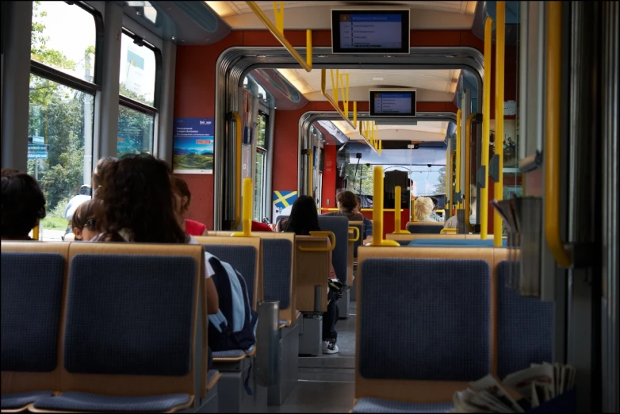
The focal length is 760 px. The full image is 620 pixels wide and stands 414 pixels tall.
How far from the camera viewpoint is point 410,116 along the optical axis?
1223cm

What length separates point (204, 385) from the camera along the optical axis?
271 cm

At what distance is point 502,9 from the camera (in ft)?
8.36

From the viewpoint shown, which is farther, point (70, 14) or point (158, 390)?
point (70, 14)

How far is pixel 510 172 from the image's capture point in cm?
305

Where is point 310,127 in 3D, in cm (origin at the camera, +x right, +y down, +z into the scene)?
(1, -154, 1462)

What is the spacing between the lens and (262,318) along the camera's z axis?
3.48 m

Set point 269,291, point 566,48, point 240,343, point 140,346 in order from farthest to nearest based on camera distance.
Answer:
point 269,291 → point 240,343 → point 140,346 → point 566,48

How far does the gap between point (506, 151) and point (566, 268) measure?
142cm

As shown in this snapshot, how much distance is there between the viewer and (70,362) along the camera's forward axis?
2.64 metres

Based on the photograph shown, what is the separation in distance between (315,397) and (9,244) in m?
2.36

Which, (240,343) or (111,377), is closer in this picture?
(111,377)

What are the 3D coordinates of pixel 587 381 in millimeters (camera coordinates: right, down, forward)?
(765, 480, 2094)

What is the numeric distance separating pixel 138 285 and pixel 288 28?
518 cm

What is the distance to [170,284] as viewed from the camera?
8.54ft

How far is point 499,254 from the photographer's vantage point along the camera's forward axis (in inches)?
115

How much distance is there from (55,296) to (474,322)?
4.96ft

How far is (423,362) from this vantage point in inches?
109

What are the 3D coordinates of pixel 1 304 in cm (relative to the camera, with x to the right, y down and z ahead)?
(-108, 34, 266)

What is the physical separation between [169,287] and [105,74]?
12.7 ft

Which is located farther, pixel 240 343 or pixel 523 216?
pixel 240 343

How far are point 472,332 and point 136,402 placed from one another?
47.7 inches

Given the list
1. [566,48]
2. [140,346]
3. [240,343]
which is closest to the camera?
[566,48]
